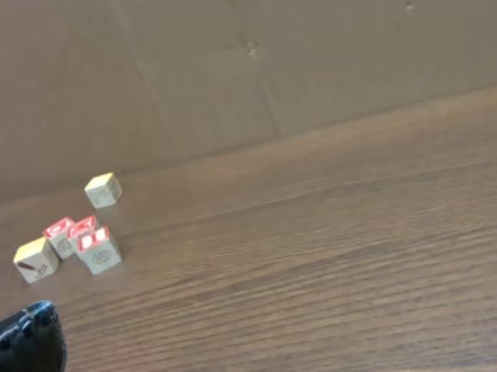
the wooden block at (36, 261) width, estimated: 3.8 cm
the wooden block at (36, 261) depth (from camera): 51.6 cm
